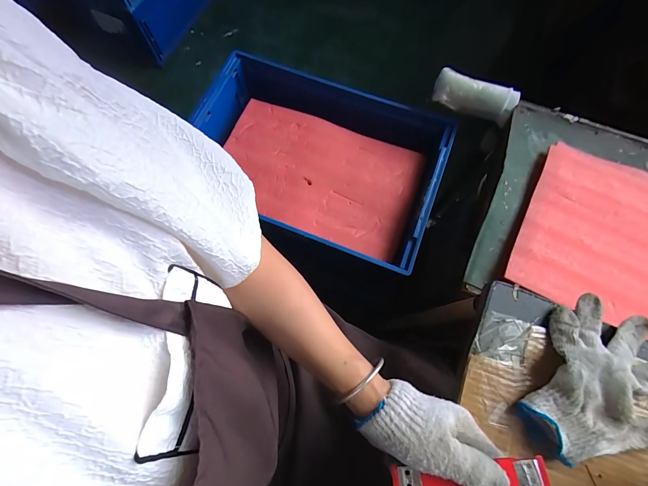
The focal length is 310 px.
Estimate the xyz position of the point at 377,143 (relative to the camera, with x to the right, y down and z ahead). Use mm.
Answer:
(123, -229, 706)

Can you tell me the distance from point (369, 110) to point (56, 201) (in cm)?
63.3

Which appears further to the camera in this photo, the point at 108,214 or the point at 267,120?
the point at 267,120

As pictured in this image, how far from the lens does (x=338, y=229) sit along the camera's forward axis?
0.640 meters

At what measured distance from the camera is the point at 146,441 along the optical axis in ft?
0.530

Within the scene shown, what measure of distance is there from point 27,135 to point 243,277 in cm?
15.9

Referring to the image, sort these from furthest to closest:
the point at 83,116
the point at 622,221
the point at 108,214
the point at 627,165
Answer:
the point at 627,165 > the point at 622,221 > the point at 108,214 > the point at 83,116

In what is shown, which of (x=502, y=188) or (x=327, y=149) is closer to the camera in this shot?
(x=502, y=188)

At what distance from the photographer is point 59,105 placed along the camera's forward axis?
13.4 centimetres

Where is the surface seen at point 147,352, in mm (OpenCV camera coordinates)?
(-101, 63, 175)

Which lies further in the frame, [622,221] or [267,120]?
[267,120]

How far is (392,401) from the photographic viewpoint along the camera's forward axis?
272 millimetres

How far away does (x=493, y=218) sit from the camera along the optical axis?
0.478 m

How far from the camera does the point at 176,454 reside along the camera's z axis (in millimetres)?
175

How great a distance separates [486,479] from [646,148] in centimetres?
62.2

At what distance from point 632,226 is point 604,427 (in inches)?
13.06

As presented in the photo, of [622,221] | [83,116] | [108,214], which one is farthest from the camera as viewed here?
[622,221]

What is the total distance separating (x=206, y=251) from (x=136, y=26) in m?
1.377

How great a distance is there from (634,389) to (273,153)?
2.214 ft

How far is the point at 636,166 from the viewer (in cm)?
51.3

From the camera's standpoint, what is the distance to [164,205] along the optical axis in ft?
0.558

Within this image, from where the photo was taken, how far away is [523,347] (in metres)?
0.324

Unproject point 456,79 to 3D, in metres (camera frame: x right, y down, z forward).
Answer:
(0.244, -0.301, 0.562)
